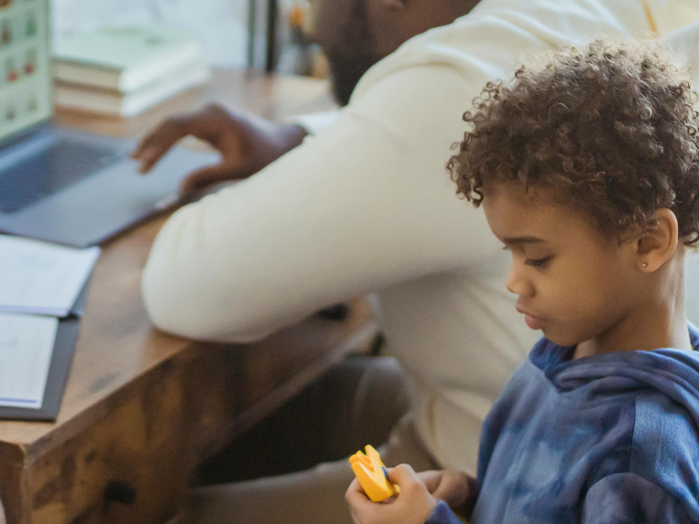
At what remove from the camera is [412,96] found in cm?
122

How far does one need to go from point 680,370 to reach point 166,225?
0.62m

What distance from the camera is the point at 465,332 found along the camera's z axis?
4.29 ft

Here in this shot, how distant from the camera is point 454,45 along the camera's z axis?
4.15 feet

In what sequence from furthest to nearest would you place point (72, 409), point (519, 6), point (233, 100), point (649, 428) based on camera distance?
point (233, 100), point (519, 6), point (72, 409), point (649, 428)

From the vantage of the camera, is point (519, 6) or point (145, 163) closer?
point (519, 6)

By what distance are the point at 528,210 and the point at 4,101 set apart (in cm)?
104

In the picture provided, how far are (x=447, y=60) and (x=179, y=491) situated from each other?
0.55 metres

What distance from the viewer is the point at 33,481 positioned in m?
1.09

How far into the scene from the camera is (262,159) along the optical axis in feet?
5.46

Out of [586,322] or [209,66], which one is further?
[209,66]

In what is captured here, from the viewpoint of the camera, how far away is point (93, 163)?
67.9 inches

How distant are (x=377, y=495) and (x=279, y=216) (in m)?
0.36

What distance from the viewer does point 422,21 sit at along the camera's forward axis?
152 centimetres

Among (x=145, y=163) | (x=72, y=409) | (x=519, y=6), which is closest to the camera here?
(x=72, y=409)

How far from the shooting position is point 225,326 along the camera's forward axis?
128 centimetres

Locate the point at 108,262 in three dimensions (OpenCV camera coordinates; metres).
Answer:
(-0.29, 0.00, 1.46)

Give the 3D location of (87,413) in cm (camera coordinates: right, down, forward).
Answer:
(-24, 14, 114)

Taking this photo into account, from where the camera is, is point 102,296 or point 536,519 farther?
point 102,296

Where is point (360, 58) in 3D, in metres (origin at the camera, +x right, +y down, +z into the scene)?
(0.01, -0.26, 1.58)

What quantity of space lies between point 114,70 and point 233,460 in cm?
63

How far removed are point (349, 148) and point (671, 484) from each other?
0.49 m

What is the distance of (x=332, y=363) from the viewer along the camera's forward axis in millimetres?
1667
